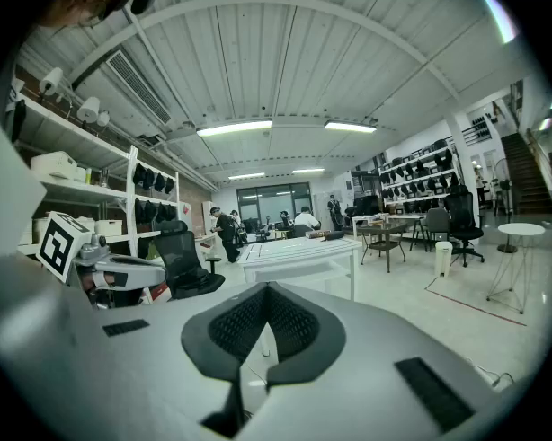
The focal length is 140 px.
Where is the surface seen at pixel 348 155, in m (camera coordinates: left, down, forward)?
(-2.657, -2.341, 4.338)

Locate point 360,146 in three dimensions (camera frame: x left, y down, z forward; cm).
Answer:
(-267.3, -230.3, 357.7)

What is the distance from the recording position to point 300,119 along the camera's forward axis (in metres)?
2.214

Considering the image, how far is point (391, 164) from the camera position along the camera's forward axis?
2735 mm

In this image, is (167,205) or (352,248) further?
(167,205)

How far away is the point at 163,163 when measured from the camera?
2.375 m

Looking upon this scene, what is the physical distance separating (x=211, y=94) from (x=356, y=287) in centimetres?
278.8

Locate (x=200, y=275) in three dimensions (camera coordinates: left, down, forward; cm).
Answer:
(84.4, 62.1, 134.4)

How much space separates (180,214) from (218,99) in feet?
6.517

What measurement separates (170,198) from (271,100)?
2326 millimetres

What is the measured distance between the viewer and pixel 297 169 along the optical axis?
4.552 meters

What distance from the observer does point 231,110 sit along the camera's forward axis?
181.7cm

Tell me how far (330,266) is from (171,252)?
156.0 centimetres

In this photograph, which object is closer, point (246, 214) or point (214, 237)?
point (214, 237)

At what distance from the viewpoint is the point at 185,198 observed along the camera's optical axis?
336.0cm

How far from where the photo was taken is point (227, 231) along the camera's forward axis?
10.104 ft

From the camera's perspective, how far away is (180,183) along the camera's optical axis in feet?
10.196

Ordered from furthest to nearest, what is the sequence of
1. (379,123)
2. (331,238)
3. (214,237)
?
(214,237) → (379,123) → (331,238)

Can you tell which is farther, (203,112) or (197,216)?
(197,216)

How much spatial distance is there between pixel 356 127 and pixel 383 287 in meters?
2.746

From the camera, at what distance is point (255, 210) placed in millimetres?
4689

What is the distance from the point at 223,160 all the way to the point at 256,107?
7.332ft

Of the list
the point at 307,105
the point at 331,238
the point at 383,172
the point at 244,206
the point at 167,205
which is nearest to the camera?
the point at 331,238
